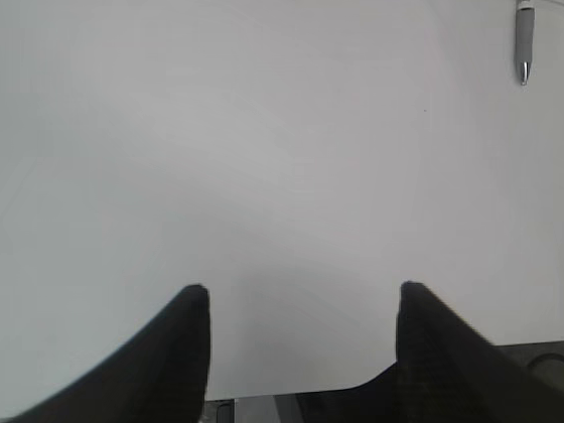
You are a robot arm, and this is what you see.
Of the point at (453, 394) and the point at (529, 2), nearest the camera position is the point at (453, 394).
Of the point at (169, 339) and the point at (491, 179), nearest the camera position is the point at (169, 339).
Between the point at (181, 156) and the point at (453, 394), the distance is 28.5 cm.
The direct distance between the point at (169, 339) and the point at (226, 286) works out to 26.8 cm.
